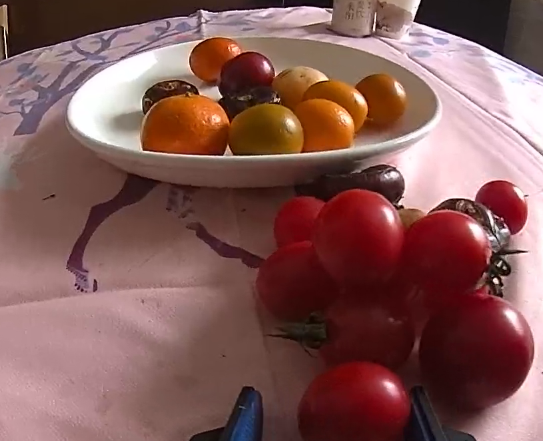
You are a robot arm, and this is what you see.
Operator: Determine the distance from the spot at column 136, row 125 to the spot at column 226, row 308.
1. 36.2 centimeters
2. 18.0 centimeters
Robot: 2
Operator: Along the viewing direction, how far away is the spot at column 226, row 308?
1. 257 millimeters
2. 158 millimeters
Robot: 2
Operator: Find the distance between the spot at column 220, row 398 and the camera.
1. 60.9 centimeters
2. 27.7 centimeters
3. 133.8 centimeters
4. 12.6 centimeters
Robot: 4
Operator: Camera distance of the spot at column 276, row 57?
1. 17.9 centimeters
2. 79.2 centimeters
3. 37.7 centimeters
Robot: 3
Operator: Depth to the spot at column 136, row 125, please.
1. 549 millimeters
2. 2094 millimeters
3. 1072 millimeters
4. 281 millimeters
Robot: 4
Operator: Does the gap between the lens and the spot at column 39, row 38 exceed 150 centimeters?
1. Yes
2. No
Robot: 2
